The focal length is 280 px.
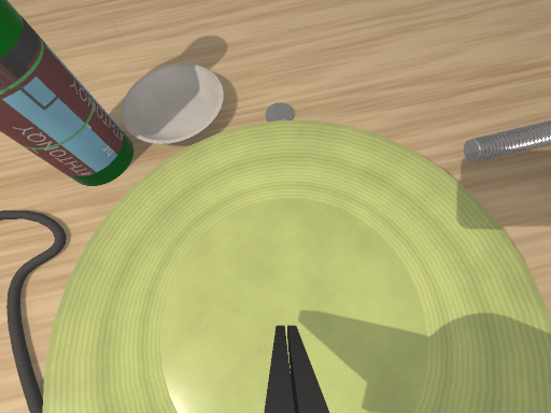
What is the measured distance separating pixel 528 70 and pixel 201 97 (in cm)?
26.8

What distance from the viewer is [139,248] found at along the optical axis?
180mm

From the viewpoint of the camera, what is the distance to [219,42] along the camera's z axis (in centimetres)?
26.9

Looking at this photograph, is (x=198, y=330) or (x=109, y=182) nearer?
(x=198, y=330)

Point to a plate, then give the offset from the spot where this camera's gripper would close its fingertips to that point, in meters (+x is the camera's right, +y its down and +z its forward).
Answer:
[311,259], offset (0.017, -0.029, 0.033)

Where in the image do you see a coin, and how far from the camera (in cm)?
[279,112], 22.8 cm

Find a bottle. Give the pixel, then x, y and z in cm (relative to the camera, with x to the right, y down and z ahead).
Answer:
(55,109), at (-12.2, -5.4, 15.6)

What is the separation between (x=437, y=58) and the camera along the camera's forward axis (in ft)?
0.791

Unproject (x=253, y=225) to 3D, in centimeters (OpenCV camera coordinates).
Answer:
(-1.5, 1.3, 18.9)

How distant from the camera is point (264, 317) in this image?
0.166 m

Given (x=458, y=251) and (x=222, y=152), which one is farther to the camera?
(x=222, y=152)

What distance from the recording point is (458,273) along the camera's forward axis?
161 millimetres

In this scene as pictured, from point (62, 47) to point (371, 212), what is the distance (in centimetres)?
33.5

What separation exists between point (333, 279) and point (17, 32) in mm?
203

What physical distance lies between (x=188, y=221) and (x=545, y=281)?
22.0 centimetres

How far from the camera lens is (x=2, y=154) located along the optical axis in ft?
0.769

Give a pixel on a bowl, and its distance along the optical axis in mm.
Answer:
[172, 103], 237 mm

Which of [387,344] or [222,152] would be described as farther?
[222,152]

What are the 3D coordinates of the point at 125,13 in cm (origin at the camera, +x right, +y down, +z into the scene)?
(-15.8, -20.4, 29.8)

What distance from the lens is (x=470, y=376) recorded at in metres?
0.142

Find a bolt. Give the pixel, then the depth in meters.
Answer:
(508, 142), 0.184 meters

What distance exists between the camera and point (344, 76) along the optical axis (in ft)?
0.789
